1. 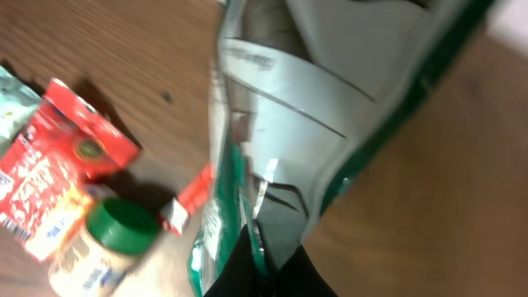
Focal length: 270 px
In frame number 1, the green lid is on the left.
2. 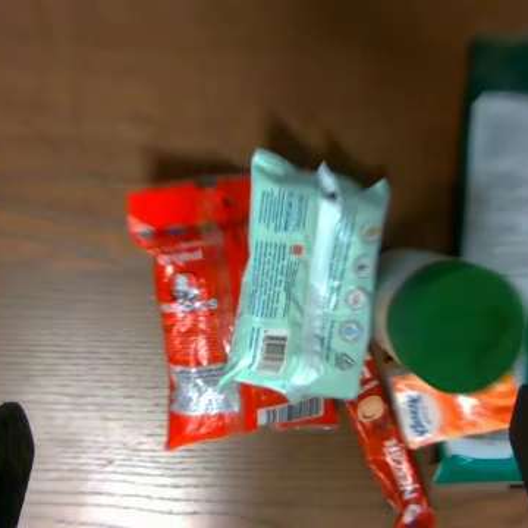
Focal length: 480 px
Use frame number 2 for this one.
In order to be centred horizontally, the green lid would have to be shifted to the left.
